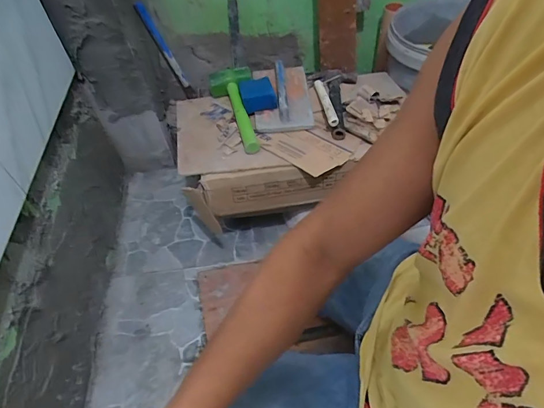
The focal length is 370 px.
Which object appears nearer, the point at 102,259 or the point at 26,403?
the point at 26,403

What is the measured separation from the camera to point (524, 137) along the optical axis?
19.3 centimetres

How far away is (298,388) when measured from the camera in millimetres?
567

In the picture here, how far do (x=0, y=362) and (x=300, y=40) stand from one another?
3.433 feet

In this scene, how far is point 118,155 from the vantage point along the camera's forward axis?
42.21 inches

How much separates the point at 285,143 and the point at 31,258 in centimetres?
53.6

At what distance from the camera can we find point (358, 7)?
100.3cm

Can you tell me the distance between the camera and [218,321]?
861mm

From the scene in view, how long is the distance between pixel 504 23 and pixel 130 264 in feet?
3.059

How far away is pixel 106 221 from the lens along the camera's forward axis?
950mm

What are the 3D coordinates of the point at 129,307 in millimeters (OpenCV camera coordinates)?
(-337, 244, 878)

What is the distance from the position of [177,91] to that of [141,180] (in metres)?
0.293

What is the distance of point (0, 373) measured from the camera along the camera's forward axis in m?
0.547

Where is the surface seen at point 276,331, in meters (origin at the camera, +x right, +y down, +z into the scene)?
(0.004, 0.130, 0.378)

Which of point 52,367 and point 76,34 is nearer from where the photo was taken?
point 52,367

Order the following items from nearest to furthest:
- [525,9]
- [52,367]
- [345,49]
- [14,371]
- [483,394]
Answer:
[525,9] → [483,394] → [14,371] → [52,367] → [345,49]

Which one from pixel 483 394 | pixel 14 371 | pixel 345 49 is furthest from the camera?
pixel 345 49

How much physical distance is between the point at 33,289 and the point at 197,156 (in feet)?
1.268

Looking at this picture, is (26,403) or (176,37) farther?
(176,37)

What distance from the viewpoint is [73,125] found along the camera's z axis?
857 millimetres

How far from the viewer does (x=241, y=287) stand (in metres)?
0.915

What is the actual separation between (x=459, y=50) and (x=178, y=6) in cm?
103.6

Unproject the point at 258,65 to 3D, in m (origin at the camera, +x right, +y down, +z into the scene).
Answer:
(-0.042, -0.437, 1.169)
